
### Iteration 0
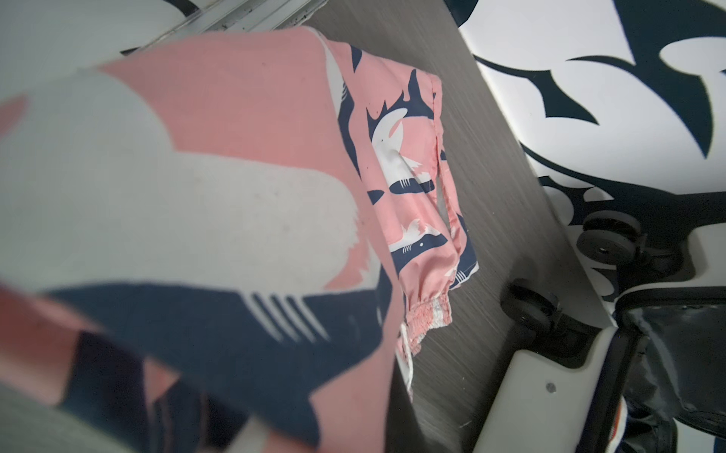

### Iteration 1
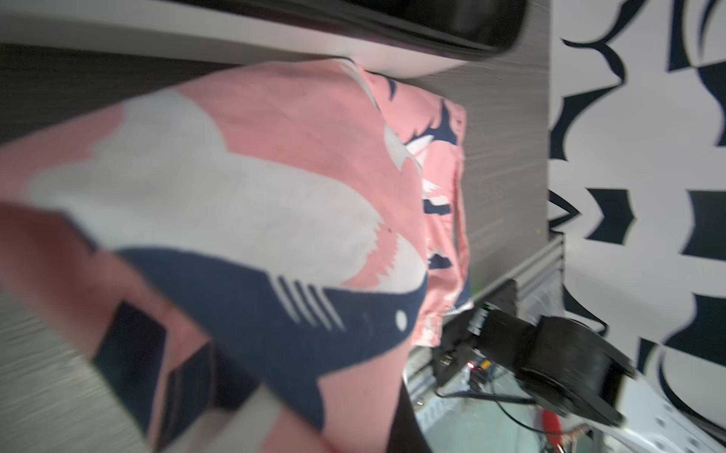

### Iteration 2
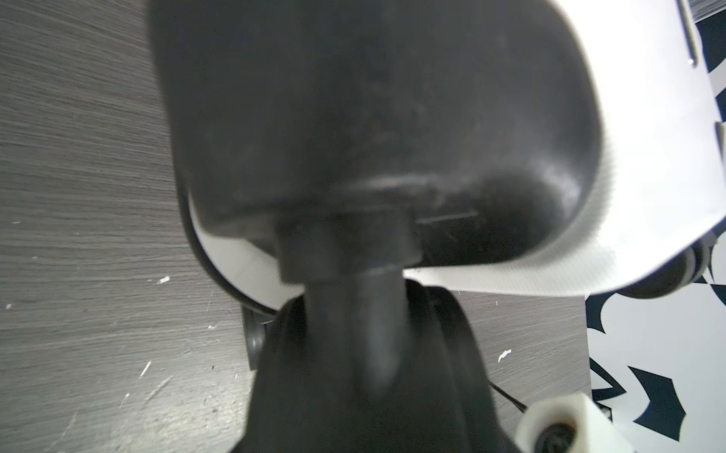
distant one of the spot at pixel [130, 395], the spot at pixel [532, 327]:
the spot at pixel [532, 327]
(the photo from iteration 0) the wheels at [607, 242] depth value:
31.9 cm
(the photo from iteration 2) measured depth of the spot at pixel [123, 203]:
18.0 cm
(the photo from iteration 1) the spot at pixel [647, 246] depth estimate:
45.0 cm
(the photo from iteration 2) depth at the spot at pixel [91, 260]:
16.9 cm
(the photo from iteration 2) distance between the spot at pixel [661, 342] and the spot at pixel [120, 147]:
84.3 cm
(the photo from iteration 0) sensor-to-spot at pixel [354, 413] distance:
6.3 cm
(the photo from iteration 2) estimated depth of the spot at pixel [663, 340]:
48.5 cm
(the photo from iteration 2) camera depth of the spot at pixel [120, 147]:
18.2 cm
